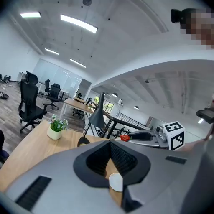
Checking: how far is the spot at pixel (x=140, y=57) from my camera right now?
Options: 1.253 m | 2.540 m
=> 1.253 m
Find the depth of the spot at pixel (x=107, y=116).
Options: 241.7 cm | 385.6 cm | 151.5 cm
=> 151.5 cm
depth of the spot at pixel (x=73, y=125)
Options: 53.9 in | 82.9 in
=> 82.9 in
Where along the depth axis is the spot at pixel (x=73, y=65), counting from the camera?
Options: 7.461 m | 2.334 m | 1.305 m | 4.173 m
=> 4.173 m
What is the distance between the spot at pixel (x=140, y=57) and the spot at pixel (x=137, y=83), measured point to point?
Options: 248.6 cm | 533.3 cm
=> 248.6 cm
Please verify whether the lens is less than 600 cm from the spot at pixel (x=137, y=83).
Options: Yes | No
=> Yes
